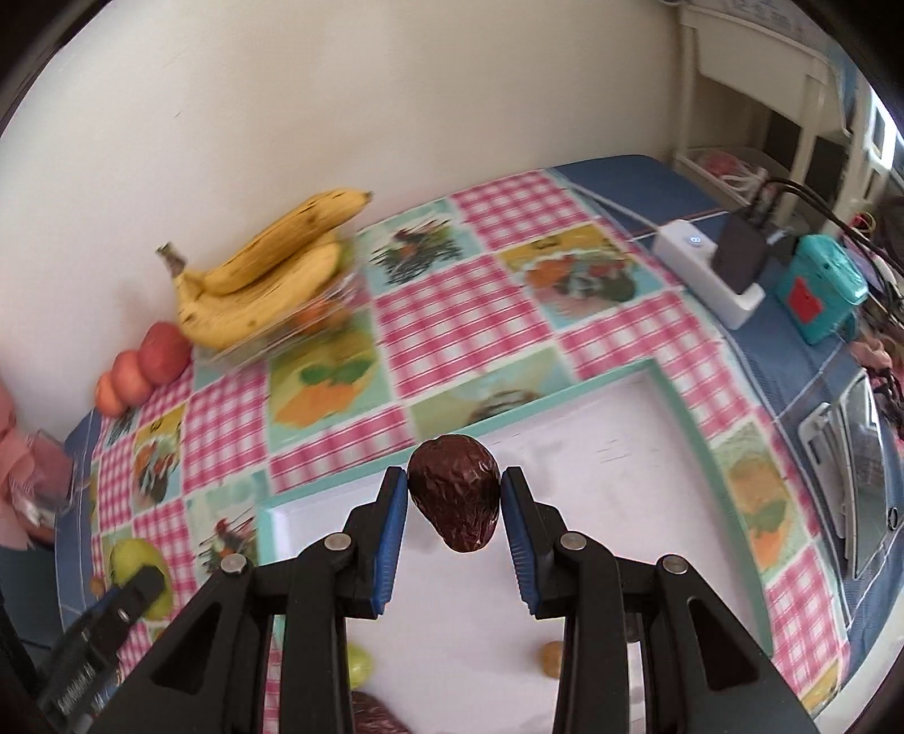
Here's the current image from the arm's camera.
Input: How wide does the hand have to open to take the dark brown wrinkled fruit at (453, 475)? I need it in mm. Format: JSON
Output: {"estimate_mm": 31}
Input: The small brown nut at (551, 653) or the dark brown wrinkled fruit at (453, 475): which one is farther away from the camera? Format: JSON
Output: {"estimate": "small brown nut"}
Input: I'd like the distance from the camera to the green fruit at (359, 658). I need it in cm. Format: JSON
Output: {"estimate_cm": 15.2}
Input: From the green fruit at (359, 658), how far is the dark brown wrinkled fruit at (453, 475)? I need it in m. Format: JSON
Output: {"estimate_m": 0.147}
